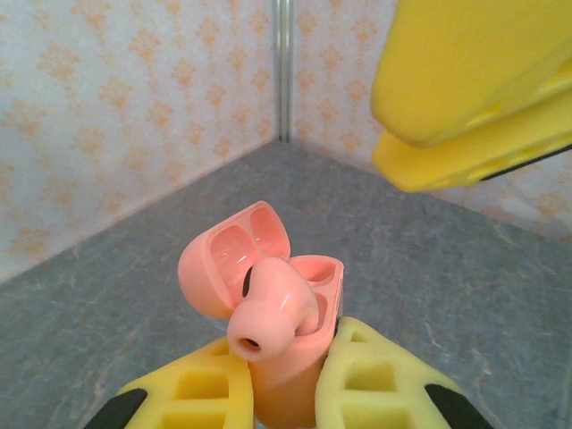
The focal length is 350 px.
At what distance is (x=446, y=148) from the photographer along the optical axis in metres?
0.093

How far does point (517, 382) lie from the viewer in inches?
16.36

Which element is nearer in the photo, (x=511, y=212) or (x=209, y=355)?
(x=209, y=355)

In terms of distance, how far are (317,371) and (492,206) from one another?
769 millimetres

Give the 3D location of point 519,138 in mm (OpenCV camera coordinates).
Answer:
(61, -20, 89)

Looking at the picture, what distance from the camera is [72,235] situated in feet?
2.035

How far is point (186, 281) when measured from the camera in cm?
7.6

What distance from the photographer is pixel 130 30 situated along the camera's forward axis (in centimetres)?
57.2

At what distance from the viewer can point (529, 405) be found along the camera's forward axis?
0.395 metres

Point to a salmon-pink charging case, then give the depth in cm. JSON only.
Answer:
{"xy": [286, 375], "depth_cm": 7.2}

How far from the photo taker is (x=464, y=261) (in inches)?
22.68

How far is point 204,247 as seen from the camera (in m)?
0.076

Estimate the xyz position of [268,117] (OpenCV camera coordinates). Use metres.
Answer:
(-0.034, -0.257, 0.922)

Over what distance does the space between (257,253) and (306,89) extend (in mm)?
840

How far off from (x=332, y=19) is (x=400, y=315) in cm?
61.6

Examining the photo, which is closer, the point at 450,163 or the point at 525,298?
the point at 450,163

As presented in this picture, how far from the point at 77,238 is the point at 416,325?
579mm

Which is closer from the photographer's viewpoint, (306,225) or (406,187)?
(406,187)
